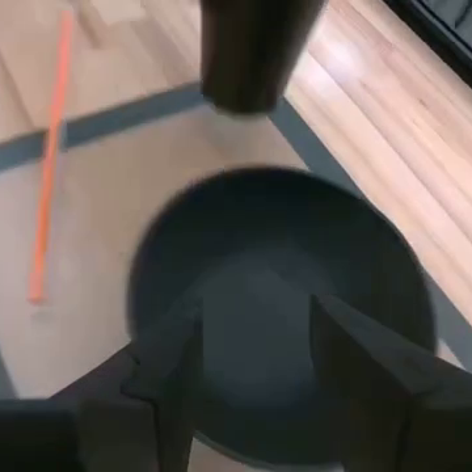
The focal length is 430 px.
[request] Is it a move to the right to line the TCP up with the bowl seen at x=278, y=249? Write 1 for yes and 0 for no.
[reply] 1
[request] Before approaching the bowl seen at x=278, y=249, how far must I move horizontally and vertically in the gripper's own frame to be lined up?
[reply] right by 24 mm and down by 42 mm
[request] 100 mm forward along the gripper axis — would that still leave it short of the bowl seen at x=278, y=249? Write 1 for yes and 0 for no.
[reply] 1
